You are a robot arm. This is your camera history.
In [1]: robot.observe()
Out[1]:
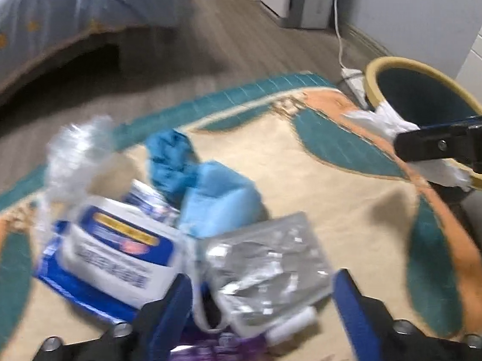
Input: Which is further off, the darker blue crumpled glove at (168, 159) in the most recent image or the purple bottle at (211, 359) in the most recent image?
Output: the darker blue crumpled glove
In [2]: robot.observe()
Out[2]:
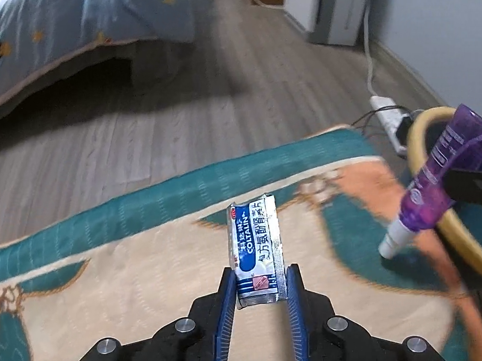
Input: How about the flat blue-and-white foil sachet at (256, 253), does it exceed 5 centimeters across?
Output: no
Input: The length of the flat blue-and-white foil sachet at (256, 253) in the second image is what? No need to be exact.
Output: approximately 5 centimeters
